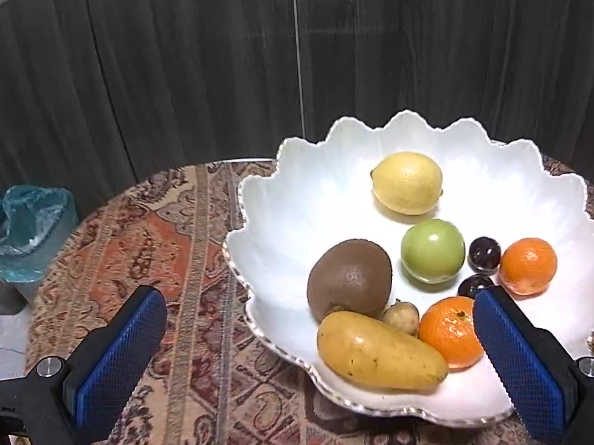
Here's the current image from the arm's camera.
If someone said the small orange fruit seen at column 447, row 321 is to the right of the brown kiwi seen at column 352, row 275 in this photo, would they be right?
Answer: Yes
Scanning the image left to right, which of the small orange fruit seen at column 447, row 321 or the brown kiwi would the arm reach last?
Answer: The small orange fruit
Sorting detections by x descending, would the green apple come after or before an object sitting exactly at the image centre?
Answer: Before
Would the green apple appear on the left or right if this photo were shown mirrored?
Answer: Left
